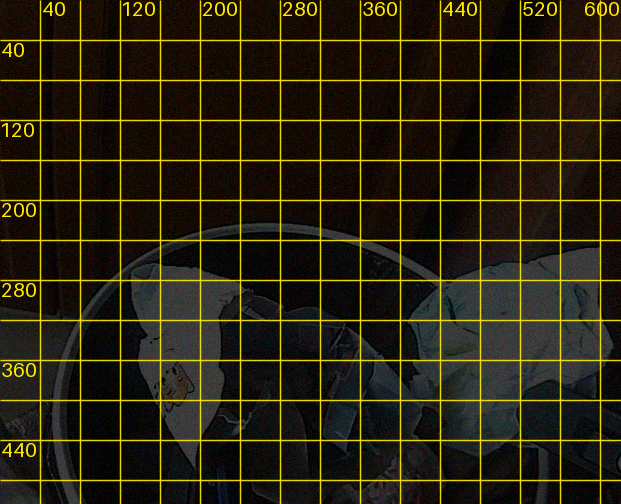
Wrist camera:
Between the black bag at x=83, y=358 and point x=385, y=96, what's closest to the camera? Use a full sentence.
Of the black bag at x=83, y=358 and point x=385, y=96, the shallower in depth is the black bag at x=83, y=358.
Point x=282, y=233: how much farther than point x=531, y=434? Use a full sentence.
Relative to point x=531, y=434, point x=282, y=233 is further back by 12.6cm.
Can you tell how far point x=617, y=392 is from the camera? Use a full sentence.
Looking through the camera, point x=617, y=392 is about 36.7cm away.
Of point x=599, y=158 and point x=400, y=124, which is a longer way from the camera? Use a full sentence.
From the camera's viewpoint, the farther of point x=599, y=158 and point x=400, y=124 is point x=400, y=124.
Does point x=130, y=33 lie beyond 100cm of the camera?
Nope.
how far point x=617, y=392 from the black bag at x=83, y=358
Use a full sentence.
The Euclidean distance from point x=617, y=392 to the black bag at x=83, y=358 measures 37.0cm.
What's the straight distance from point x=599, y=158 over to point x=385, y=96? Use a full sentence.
Point x=385, y=96 lies at a distance from point x=599, y=158 of about 23.2cm.
